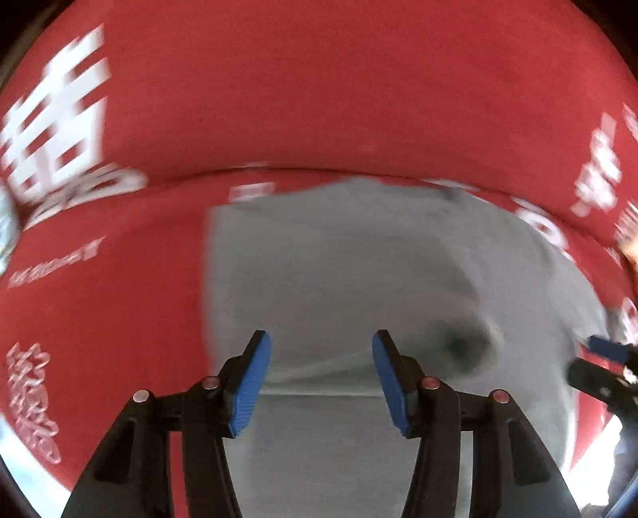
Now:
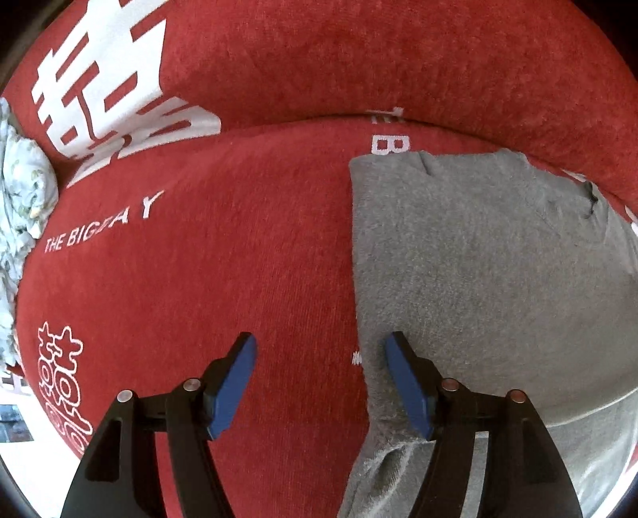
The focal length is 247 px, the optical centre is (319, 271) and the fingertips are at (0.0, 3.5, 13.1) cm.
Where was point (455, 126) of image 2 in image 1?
[307, 166]
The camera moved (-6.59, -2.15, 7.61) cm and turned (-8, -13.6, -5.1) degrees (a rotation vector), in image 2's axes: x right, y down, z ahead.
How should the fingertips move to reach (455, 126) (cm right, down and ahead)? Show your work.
In image 1: (307, 166)
Lens distortion: too large to triangulate
Depth: about 18.4 cm
Right of the camera: about 13.3 cm
Down from the camera: about -14.3 cm
Offset = (right, down, depth) - fingertips = (13.3, -14.3, 18.4) - (0.0, 3.5, 13.1) = (13.3, -17.8, 5.3) cm
Would the fingertips close on that exact spot? no
